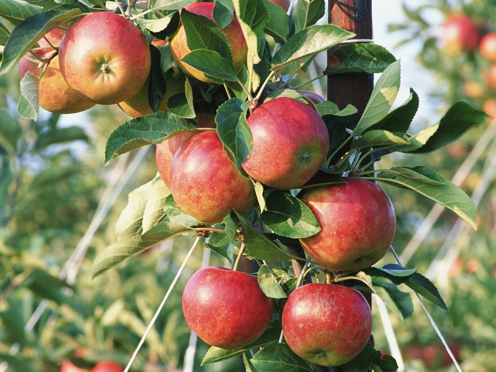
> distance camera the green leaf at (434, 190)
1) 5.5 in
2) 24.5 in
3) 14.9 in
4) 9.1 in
2) 24.5 in
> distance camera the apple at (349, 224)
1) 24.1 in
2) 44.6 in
1) 24.1 in
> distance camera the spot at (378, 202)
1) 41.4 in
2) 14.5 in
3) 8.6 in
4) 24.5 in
4) 24.5 in
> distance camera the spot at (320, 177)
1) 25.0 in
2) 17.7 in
1) 25.0 in
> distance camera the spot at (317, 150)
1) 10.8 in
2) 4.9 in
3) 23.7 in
3) 23.7 in
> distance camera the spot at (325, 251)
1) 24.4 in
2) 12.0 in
1) 24.4 in
